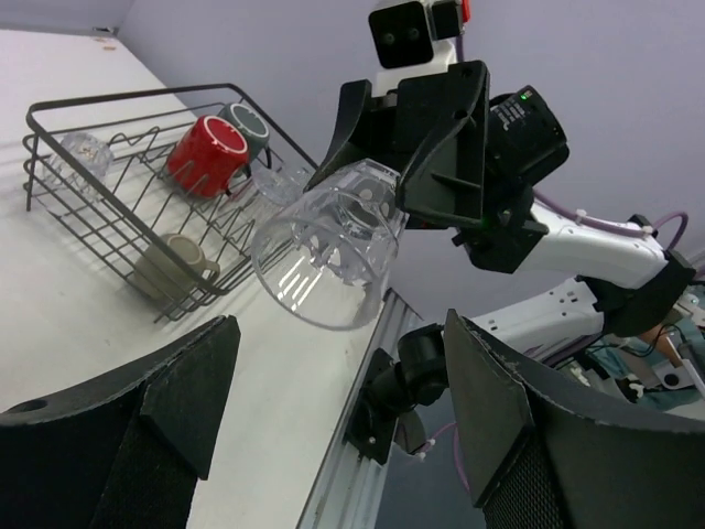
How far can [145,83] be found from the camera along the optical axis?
2.444 feet

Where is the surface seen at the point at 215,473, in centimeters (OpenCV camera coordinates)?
(-14.2, 20.2, 41.9)

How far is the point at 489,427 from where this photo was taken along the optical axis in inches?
4.24

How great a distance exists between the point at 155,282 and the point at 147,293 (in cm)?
2.2

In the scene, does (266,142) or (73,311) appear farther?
(266,142)

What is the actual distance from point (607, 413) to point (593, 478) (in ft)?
0.034

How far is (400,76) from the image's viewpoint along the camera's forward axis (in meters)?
0.299

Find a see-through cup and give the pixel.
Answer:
(79,154)

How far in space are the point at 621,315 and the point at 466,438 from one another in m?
0.474

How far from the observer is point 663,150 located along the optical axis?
2.259 feet

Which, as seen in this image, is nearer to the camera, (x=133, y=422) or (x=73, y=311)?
(x=133, y=422)

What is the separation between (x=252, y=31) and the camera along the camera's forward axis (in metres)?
0.767

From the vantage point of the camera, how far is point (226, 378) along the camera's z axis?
0.465ft

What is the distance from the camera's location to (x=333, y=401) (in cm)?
59.8

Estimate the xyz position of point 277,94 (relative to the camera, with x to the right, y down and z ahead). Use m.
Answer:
(-0.155, -0.326, 0.803)

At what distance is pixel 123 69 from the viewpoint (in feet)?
2.377

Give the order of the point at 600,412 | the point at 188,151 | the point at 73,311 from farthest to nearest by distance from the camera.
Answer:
the point at 188,151, the point at 73,311, the point at 600,412

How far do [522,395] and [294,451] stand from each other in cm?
46.5
